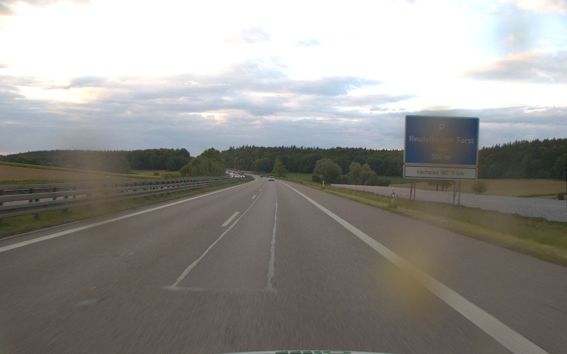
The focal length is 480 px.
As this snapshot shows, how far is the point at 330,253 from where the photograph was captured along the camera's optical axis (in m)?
9.40

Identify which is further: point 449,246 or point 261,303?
point 449,246

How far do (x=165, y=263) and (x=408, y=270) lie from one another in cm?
415

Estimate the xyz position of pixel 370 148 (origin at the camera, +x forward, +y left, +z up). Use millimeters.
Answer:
(26365, -4534, 1336)

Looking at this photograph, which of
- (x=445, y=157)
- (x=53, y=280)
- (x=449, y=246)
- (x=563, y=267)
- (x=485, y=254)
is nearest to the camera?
(x=53, y=280)

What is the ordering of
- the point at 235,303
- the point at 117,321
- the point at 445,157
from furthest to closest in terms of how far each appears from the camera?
the point at 445,157 > the point at 235,303 > the point at 117,321

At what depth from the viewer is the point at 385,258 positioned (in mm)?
9079

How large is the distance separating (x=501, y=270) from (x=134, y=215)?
13.9 meters

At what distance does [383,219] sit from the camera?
17509mm

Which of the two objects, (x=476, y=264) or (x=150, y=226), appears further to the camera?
(x=150, y=226)

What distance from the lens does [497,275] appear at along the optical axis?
24.6 feet

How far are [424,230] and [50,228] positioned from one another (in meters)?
10.7

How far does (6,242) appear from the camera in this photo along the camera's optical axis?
428 inches

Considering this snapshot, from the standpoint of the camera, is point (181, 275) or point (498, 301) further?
point (181, 275)

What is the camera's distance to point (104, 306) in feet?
18.1

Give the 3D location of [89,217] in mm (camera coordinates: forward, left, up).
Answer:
(16440, 6835, -1433)

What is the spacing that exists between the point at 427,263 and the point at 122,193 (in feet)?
65.5

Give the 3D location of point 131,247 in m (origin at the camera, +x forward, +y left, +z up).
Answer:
(10.05, 3.31, -1.48)

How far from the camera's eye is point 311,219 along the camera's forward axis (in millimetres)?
16978

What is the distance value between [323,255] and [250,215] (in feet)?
31.3

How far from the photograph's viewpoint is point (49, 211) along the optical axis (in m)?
14.3

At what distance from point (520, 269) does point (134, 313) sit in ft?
20.5

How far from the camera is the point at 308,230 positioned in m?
13.6
